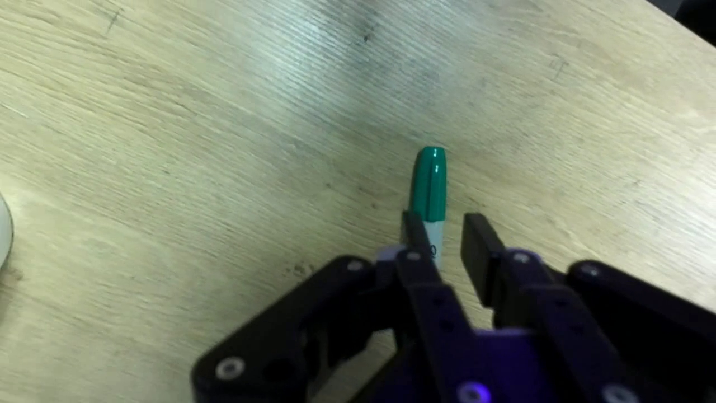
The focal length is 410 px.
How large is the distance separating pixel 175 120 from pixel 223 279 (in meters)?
0.112

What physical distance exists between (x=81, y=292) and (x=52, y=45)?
0.534ft

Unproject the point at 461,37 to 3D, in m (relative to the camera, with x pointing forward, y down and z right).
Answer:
(0.293, -0.118, 0.072)

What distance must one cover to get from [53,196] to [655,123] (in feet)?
1.431

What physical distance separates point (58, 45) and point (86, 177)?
0.086 meters

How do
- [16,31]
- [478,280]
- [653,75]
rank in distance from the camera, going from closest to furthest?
1. [478,280]
2. [16,31]
3. [653,75]

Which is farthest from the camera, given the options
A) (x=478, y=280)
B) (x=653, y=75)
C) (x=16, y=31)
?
(x=653, y=75)

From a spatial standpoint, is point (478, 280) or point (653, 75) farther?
point (653, 75)

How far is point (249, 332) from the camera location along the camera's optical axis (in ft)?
0.302

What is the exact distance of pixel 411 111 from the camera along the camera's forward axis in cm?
29.4

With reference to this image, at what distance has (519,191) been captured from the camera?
309 millimetres

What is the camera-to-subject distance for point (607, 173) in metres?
0.316

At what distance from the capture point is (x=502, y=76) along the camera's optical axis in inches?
11.77

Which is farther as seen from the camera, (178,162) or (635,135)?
(635,135)

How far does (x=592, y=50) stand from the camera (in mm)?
305

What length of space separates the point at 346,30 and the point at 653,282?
0.310 m

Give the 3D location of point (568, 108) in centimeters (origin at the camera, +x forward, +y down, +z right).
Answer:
(30.7, -7.1, 15.5)

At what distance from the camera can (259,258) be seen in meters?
0.287

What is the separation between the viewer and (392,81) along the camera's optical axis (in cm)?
29.0

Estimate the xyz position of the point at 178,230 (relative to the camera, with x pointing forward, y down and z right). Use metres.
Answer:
(0.280, 0.019, -0.125)

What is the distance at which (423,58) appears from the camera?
29.1cm

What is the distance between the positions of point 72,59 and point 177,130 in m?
0.078

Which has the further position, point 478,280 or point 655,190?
point 655,190
